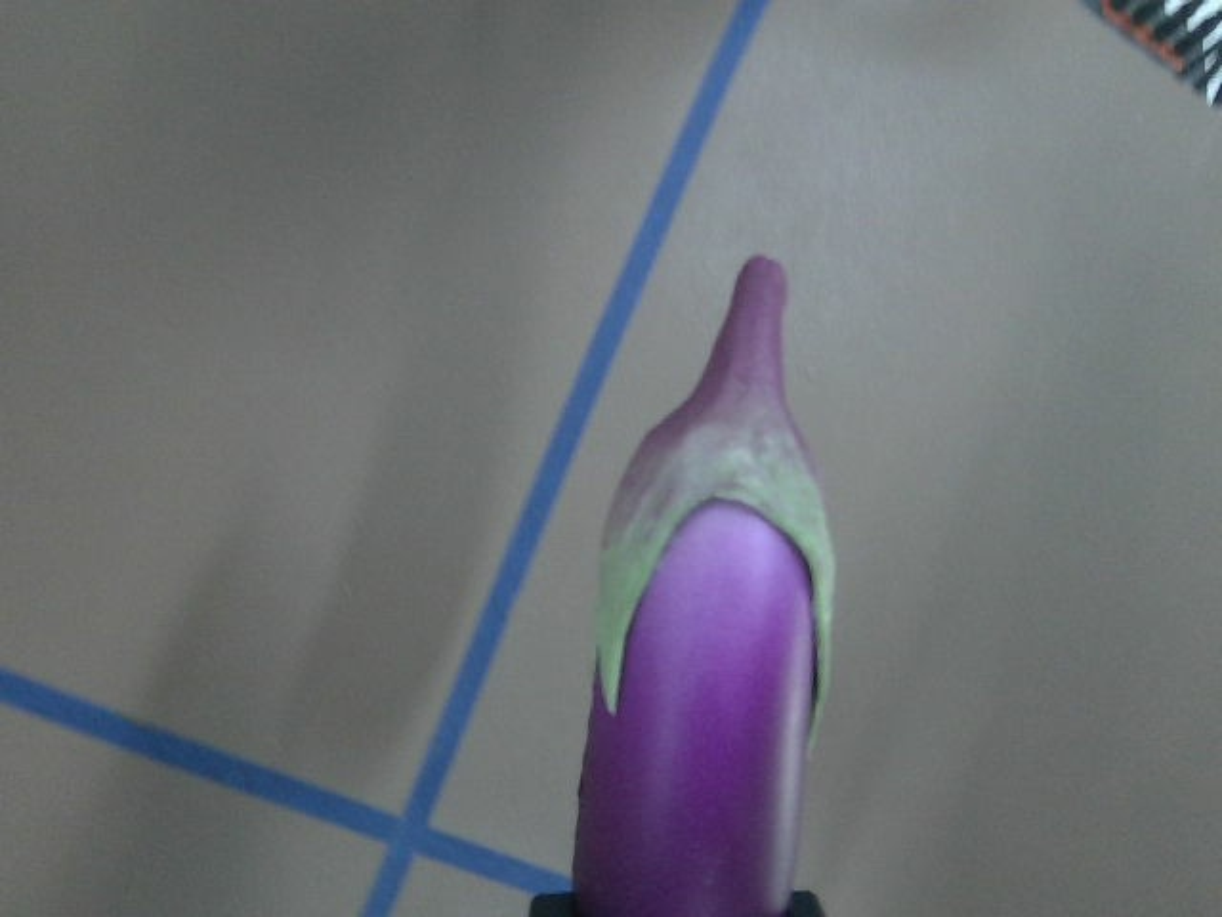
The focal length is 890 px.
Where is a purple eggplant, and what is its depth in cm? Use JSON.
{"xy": [715, 593], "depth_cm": 12.3}
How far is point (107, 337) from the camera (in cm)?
29.3
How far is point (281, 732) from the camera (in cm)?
30.6
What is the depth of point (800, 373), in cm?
35.2
